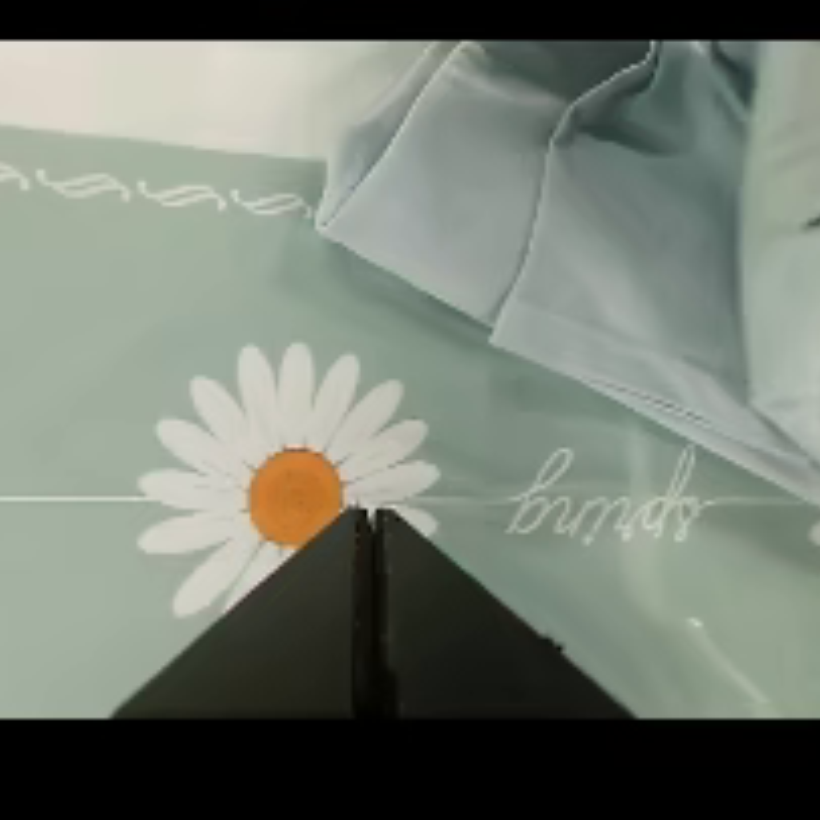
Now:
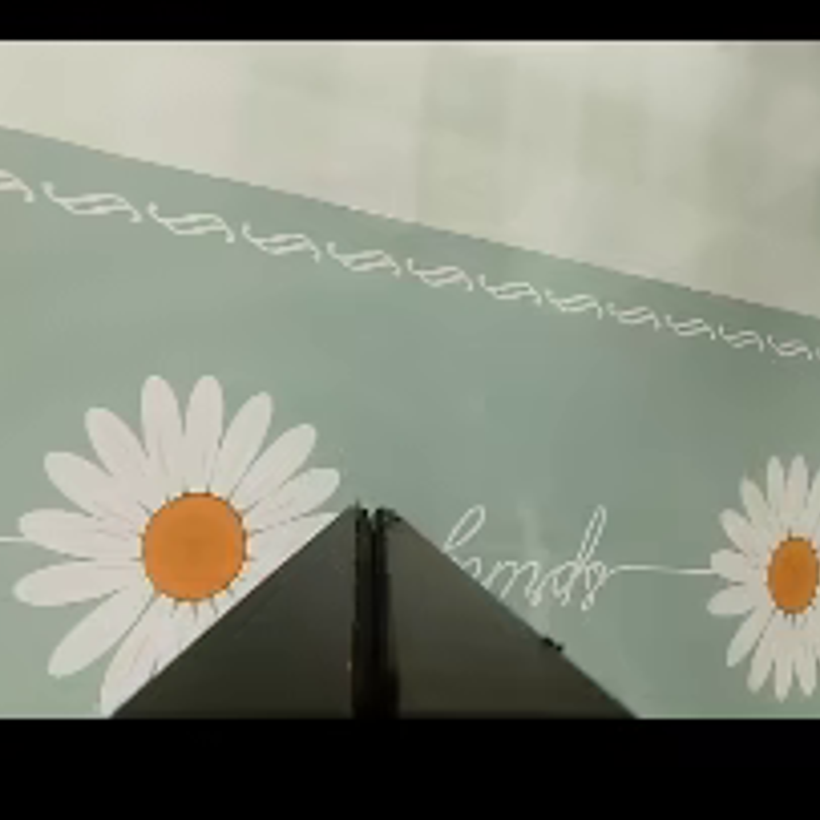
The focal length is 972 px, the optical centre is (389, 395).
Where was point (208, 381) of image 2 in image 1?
[297, 348]
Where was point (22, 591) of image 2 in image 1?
[145, 543]
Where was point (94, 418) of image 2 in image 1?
[198, 386]
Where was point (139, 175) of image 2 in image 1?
[221, 162]
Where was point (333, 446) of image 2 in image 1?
[419, 399]
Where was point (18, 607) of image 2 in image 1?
[142, 558]
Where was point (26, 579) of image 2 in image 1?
[148, 533]
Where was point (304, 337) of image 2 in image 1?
[385, 299]
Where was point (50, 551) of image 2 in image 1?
[167, 507]
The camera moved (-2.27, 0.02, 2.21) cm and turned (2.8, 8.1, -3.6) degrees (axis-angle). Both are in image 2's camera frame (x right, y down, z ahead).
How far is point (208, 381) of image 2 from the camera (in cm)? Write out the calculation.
Match in image 1: (297, 348)
Lens distortion: small
Without the rotation = (297, 348) rotated by (-2.8, -8.1, 3.6) degrees = (158, 385)
Disparity in x = 158 - 208 = -50 px
Pixels from centre = 158 - 389 = -231 px
Depth = (focal length × move right - pixels from centre × move ahead) / disparity = (972 × (-2.27) - (-231) × 2.21) / (-50) = (-2206.44 - (-510.51)) / (-50) = -1695.93 / (-50) = 33.9 cm
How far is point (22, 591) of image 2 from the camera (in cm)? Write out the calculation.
Match in image 1: (145, 543)
Lens distortion: small
Without the rotation = (145, 543) rotated by (-2.8, -8.1, 3.6) degrees = (-21, 579)
Disparity in x = -21 - 22 = -43 px
Pixels from centre = -21 - 389 = -410 px
Depth = (focal length × move right - pixels from centre × move ahead) / disparity = (972 × (-2.27) - (-410) × 2.21) / (-43) = (-2206.44 - (-906.1)) / (-43) = -1300.34 / (-43) = 30.2 cm
